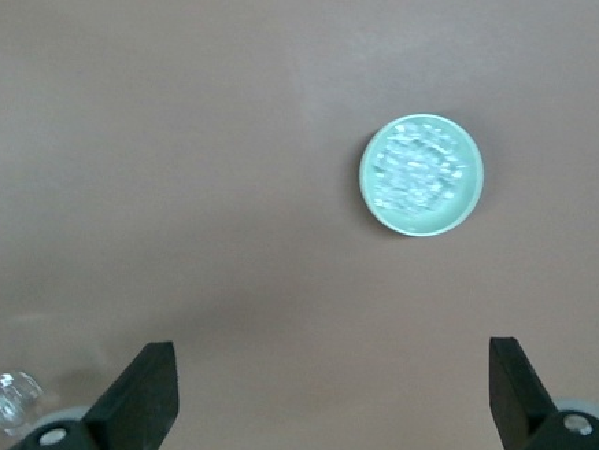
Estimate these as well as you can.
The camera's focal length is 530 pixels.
Camera view: the pale green bowl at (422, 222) left or right of the gripper?
Right.
